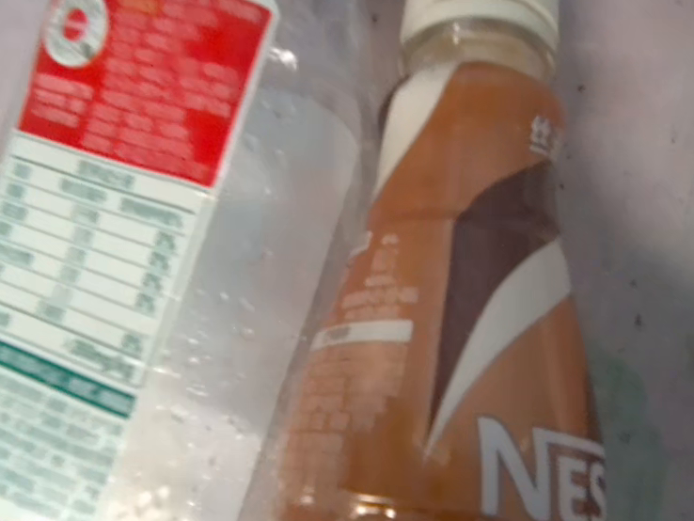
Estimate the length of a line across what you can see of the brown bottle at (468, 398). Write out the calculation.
Physical span: about 4.8 cm
Opposite edges: (296, 390), (593, 405)
Apparent span = sqrt((593 - 296)^2 + (405 - 390)^2) = 297 px
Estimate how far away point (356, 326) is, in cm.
10.4
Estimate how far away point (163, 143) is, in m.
0.102
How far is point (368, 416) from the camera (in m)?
0.095
